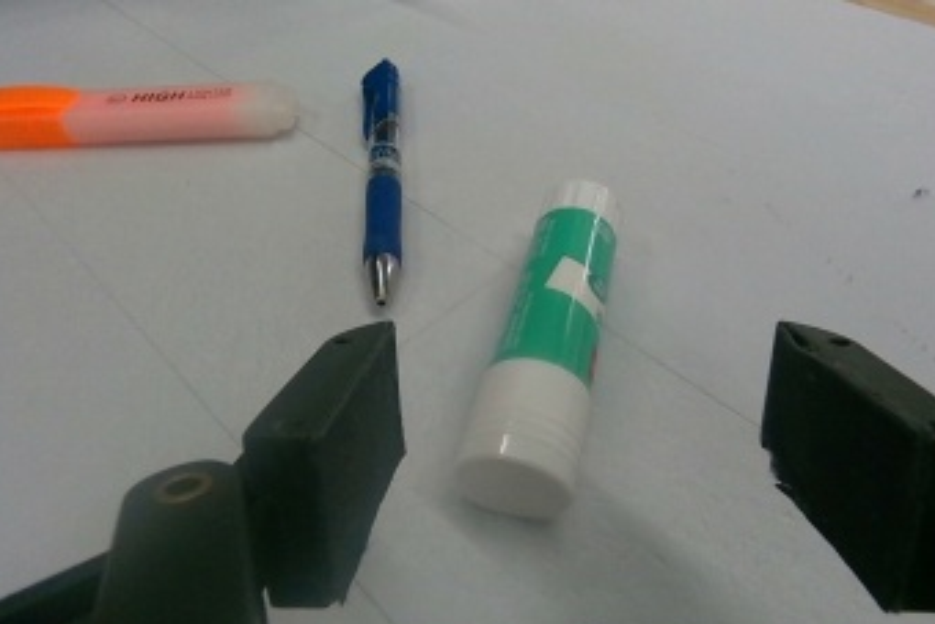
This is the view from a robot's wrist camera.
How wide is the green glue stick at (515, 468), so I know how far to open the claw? Approximately 2.3 cm.
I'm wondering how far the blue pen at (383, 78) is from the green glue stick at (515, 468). Approximately 19.3 cm.
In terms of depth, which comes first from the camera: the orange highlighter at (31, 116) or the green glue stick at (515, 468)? The green glue stick.
